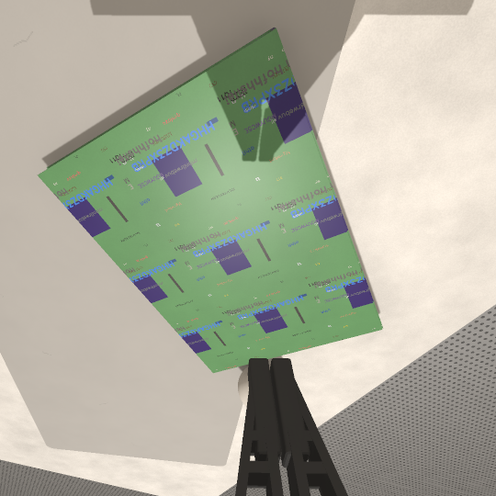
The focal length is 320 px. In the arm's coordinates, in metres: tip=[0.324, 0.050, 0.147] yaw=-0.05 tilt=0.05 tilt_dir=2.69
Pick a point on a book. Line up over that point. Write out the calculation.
Book: at (225, 213)
Where the gripper would land: (255, 222)
Error right in the image ≈ -0.018 m
Error up in the image ≈ 0.006 m
Image right, in the arm's axes = (cos(yaw), sin(yaw)) = (cos(-0.05), sin(-0.05)) = (0.999, -0.050)
Image up, in the arm's axes = (-sin(yaw), cos(yaw)) = (0.050, 0.999)
Move = error right × image right + error up × image up = -0.018 × (0.999, -0.050) + 0.006 × (0.050, 0.999) = (-0.018, 0.007) m
New position = tip + move = (0.324, 0.050) + (-0.018, 0.007) = (0.306, 0.057) m
Length of the move = √((-0.018)² + 0.007²) = 0.019 m
Lined up before moving (within 0.02 m)? 0.019 < 0.02, so yes
